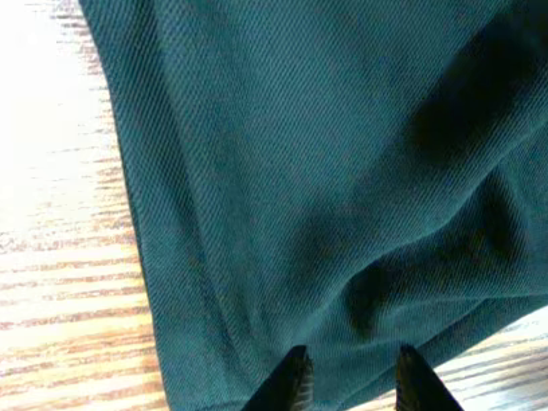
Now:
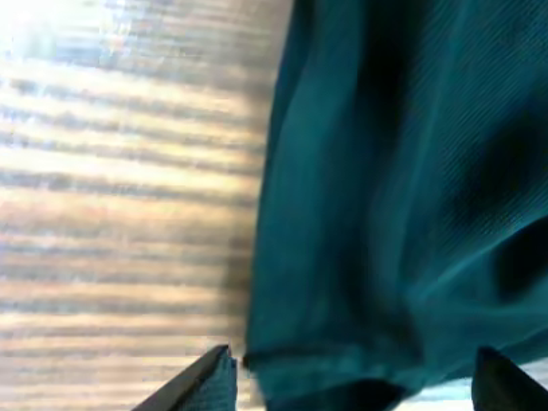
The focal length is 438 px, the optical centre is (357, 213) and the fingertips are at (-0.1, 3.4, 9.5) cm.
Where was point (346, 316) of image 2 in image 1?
[237, 375]
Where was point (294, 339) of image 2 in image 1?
[207, 403]
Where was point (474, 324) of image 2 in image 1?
[350, 361]
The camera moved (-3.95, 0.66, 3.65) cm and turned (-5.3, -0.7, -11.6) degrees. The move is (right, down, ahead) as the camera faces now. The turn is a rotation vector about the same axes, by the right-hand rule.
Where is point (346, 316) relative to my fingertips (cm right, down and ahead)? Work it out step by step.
In image 1: (237, 375)
Lens distortion: small
With the camera's turn undone = (237, 375) rotated by (5.3, 0.7, 11.6) degrees = (221, 304)
Shift in x = 221 - 346 = -125 px
Pixels from centre = 221 - 357 = -136 px
Depth = (focal length * move right - pixels from centre * move ahead) / shift = (438 * (-3.95) - (-136) * 3.65) / (-125) = (-1730.1 - (-496.4)) / (-125) = -1233.7 / (-125) = 9.9 cm
Right of the camera = (x - centre x) * depth / focal length = (346 - 357) * 9.9 / 438 = -0.2 cm
Down from the camera = (y - centre y) * depth / focal length = (316 - 213) * 9.9 / 438 = 2.3 cm
From the fingertips = (right, down, depth) - fingertips = (-0.2, 2.3, 9.9) - (-0.1, 3.4, 9.5) = (-0.1, -1.1, 0.4) cm
Between the fingers? maybe
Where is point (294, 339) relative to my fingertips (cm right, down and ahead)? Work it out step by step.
In image 1: (207, 403)
Lens distortion: small
With the camera's turn undone = (207, 403) rotated by (5.3, 0.7, 11.6) degrees = (188, 324)
Shift in x = 188 - 294 = -106 px
Pixels from centre = 188 - 357 = -169 px
Depth = (focal length * move right - pixels from centre * move ahead) / shift = (438 * (-3.95) - (-169) * 3.65) / (-106) = (-1730.1 - (-616.85)) / (-106) = -1113.25 / (-106) = 10.5 cm
Right of the camera = (x - centre x) * depth / focal length = (294 - 357) * 10.5 / 438 = -1.5 cm
Down from the camera = (y - centre y) * depth / focal length = (339 - 213) * 10.5 / 438 = 3.0 cm
From the fingertips = (right, down, depth) - fingertips = (-1.5, 3.0, 10.5) - (-0.1, 3.4, 9.5) = (-1.4, -0.4, 1.0) cm
Between the fingers? maybe
